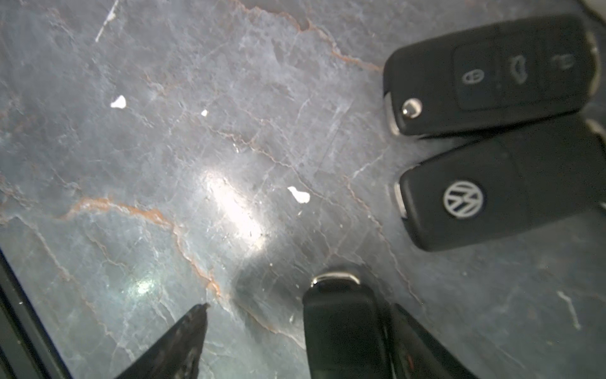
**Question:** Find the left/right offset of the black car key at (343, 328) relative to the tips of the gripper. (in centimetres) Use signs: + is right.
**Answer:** 1.8

